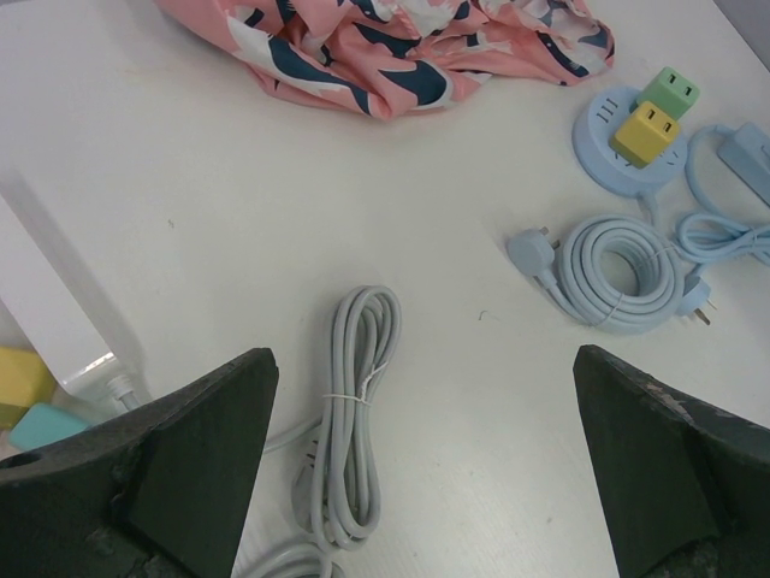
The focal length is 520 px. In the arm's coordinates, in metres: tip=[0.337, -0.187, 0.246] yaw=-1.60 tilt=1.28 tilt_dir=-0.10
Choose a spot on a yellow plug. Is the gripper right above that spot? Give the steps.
Yellow plug: at (646, 130)
Where the gripper would land: (356, 438)
Offset right in the picture ≈ 0.229 m
Offset up in the picture ≈ 0.254 m
Picture right, in the arm's axes = (cos(yaw), sin(yaw)) = (cos(-1.60), sin(-1.60)) = (-0.029, -1.000)
Picture up, in the arm's axes = (-sin(yaw), cos(yaw)) = (1.000, -0.029)
Move = offset right · picture right + offset up · picture up = 0.229 · (-0.029, -1.000) + 0.254 · (1.000, -0.029) = (0.247, -0.236) m
Goal = tip + move = (0.337, -0.187) + (0.247, -0.236) = (0.584, -0.423) m
Length of the move = √(0.247² + (-0.236)²) = 0.342 m
Lined up (within 0.02 m)? 0.342 ≥ 0.02, so no
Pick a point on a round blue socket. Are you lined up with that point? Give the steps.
Round blue socket: at (611, 169)
Where the gripper would land: (356, 438)
Offset right in the picture ≈ 0.220 m
Offset up in the picture ≈ 0.243 m
Picture right, in the arm's axes = (cos(yaw), sin(yaw)) = (cos(-1.60), sin(-1.60)) = (-0.029, -1.000)
Picture up, in the arm's axes = (-sin(yaw), cos(yaw)) = (1.000, -0.029)
Move = offset right · picture right + offset up · picture up = 0.220 · (-0.029, -1.000) + 0.243 · (1.000, -0.029) = (0.237, -0.227) m
Goal = tip + move = (0.337, -0.187) + (0.237, -0.227) = (0.574, -0.414) m
Length of the move = √(0.237² + (-0.227)²) = 0.328 m
Lined up (within 0.02 m)? 0.328 ≥ 0.02, so no
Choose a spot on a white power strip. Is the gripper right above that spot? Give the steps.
White power strip: at (22, 283)
Where the gripper would land: (356, 438)
Offset right in the picture ≈ -0.199 m
Offset up in the picture ≈ 0.078 m
Picture right, in the arm's axes = (cos(yaw), sin(yaw)) = (cos(-1.60), sin(-1.60)) = (-0.029, -1.000)
Picture up, in the arm's axes = (-sin(yaw), cos(yaw)) = (1.000, -0.029)
Move = offset right · picture right + offset up · picture up = -0.199 · (-0.029, -1.000) + 0.078 · (1.000, -0.029) = (0.084, 0.197) m
Goal = tip + move = (0.337, -0.187) + (0.084, 0.197) = (0.421, 0.010) m
Length of the move = √(0.084² + 0.197²) = 0.214 m
Lined up (within 0.02 m)? 0.214 ≥ 0.02, so no
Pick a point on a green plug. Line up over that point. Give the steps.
Green plug: at (671, 92)
Where the gripper would land: (356, 438)
Offset right in the picture ≈ 0.257 m
Offset up in the picture ≈ 0.296 m
Picture right, in the arm's axes = (cos(yaw), sin(yaw)) = (cos(-1.60), sin(-1.60)) = (-0.029, -1.000)
Picture up, in the arm's axes = (-sin(yaw), cos(yaw)) = (1.000, -0.029)
Move = offset right · picture right + offset up · picture up = 0.257 · (-0.029, -1.000) + 0.296 · (1.000, -0.029) = (0.289, -0.266) m
Goal = tip + move = (0.337, -0.187) + (0.289, -0.266) = (0.626, -0.453) m
Length of the move = √(0.289² + (-0.266)²) = 0.393 m
Lined up to begin with (within 0.02 m)? 0.393 ≥ 0.02, so no
